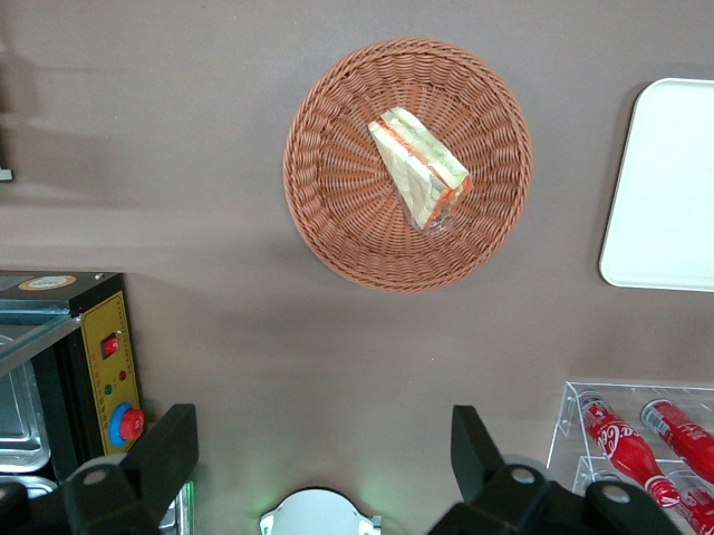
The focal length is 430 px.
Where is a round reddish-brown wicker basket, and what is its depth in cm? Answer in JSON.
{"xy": [335, 223], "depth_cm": 56.7}
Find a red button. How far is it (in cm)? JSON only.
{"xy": [111, 347], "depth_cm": 56.4}
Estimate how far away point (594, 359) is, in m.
0.632
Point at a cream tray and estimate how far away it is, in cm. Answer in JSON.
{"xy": [667, 190], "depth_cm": 55.9}
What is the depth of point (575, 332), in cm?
62.1
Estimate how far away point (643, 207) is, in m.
0.566
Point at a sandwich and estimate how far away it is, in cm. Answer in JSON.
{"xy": [418, 167], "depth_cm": 45.2}
